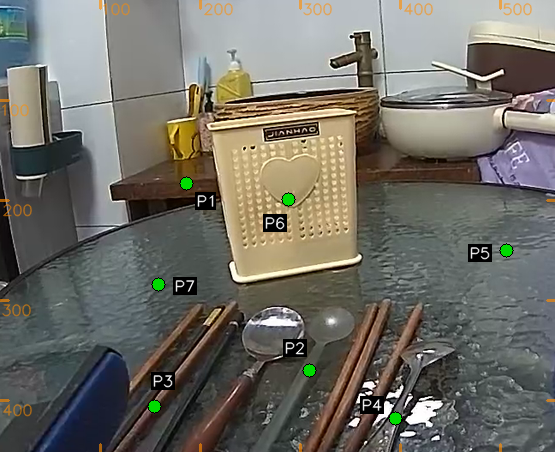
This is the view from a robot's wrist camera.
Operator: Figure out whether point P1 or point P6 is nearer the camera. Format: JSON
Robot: {"result": "point P6"}
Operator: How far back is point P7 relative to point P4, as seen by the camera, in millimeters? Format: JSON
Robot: {"result_mm": 260}
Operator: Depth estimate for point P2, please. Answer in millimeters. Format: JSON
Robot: {"result_mm": 359}
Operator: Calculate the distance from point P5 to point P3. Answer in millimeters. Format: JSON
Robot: {"result_mm": 397}
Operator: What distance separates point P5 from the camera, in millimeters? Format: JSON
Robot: {"result_mm": 530}
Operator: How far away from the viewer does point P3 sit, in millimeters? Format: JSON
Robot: {"result_mm": 323}
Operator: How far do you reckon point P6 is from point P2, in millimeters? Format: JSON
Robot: {"result_mm": 201}
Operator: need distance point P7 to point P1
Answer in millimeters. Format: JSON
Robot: {"result_mm": 590}
